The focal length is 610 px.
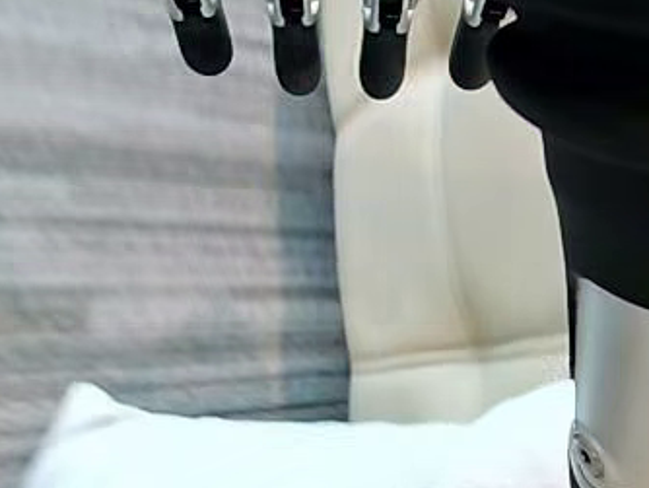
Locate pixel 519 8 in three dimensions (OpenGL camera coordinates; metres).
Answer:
(0.019, 0.023, -0.057)

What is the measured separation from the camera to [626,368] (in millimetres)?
68

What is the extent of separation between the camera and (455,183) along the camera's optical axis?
1.271 ft

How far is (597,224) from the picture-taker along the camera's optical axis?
6.2cm

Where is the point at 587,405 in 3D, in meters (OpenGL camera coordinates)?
(0.034, -0.020, -0.078)

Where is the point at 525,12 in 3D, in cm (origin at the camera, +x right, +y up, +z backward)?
(2.0, 2.3, -5.7)

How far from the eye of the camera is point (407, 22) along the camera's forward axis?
0.567 ft

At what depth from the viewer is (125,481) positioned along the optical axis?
0.323 metres

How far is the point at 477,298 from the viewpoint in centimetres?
37.1

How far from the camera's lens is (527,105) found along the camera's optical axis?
0.198ft

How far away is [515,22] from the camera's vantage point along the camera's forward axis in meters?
0.061

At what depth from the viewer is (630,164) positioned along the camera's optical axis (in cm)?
5.5
